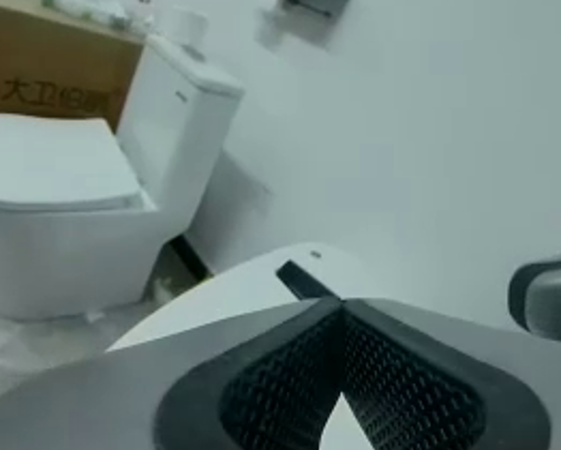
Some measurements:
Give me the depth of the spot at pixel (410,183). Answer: 641 millimeters.
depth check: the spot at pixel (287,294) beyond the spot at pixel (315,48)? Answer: No.
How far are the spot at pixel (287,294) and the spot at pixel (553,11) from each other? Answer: 713 millimeters.
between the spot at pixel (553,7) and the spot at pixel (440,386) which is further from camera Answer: The spot at pixel (553,7).
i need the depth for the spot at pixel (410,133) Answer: 623 millimeters.
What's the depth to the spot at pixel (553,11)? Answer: 383 millimeters.
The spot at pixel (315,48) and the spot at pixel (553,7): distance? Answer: 562 millimeters.
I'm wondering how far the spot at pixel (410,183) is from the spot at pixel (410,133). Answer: 106 millimeters.
